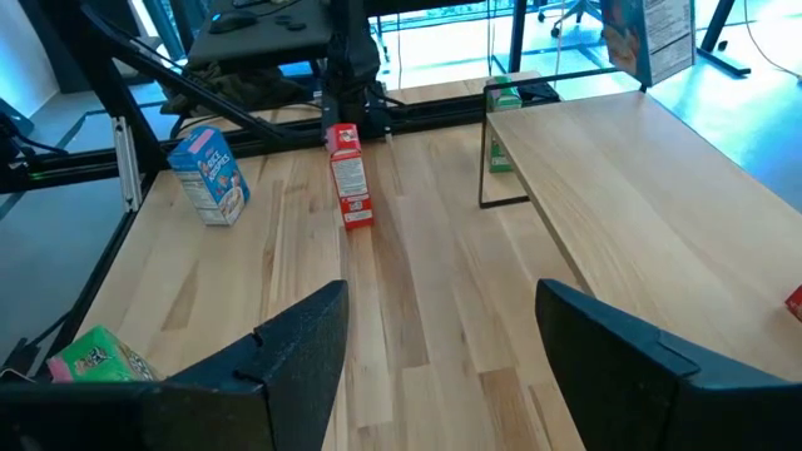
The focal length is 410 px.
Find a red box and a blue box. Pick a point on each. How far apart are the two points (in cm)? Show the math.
Red box: pixel (343, 145), depth ≈ 49.9 cm
Blue box: pixel (202, 160), depth ≈ 53.2 cm
Difference in the image plane ≈ 19.3 cm
Depth difference = 53.2 - 49.9 = 3.3 cm
Distance = √(difference in the image plane² + depth difference²) = √(19.3² + 3.3²) = 19.6 cm
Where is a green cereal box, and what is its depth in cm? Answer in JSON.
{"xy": [95, 361], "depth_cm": 30.8}
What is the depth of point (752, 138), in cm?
210.6
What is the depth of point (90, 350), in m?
0.315
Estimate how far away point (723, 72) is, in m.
2.666
